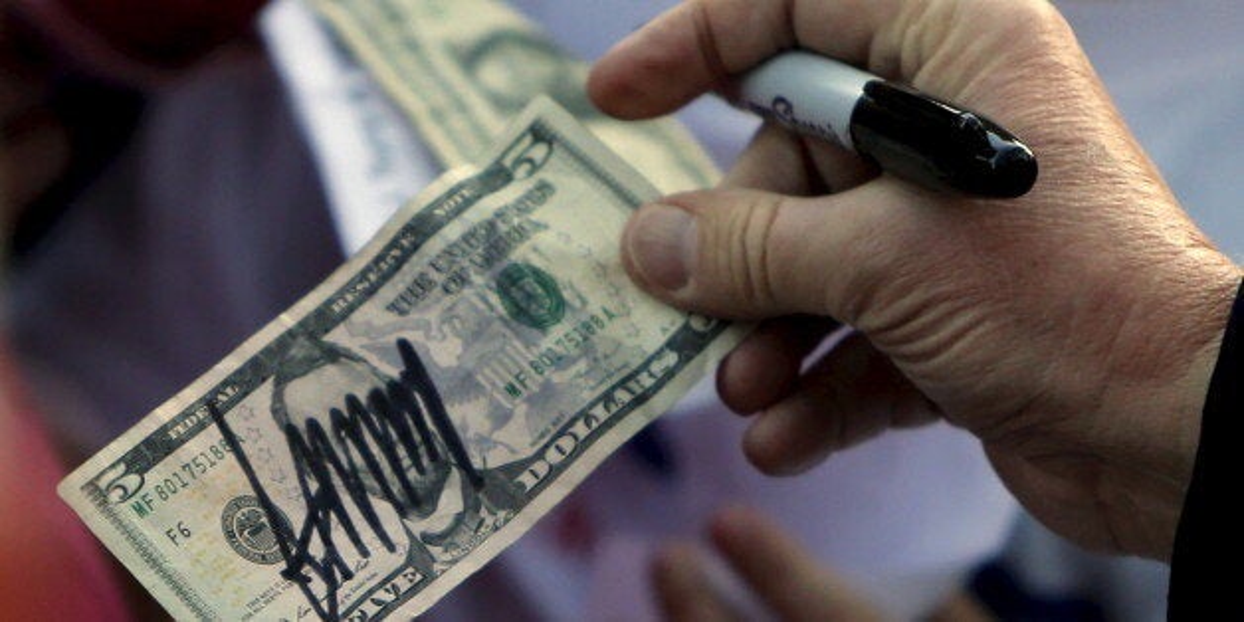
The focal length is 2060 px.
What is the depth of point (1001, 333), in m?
0.409
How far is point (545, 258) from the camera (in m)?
0.461
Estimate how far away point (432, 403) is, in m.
0.449
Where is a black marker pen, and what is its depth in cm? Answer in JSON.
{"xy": [892, 123], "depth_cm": 40.1}
